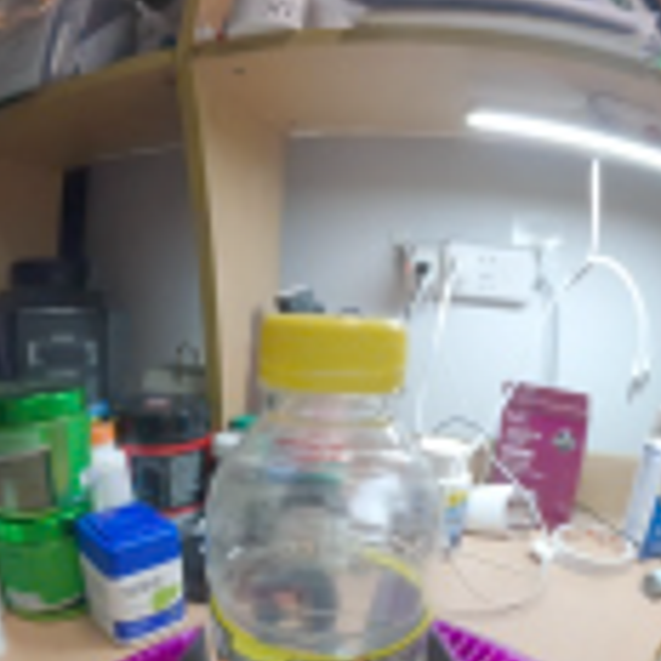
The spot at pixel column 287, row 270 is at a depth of 75 cm.
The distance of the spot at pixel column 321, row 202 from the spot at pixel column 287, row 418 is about 66 cm.
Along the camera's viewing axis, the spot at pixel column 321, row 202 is 74 cm out.
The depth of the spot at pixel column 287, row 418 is 11 cm.
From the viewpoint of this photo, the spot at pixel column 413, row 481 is 11 cm away.
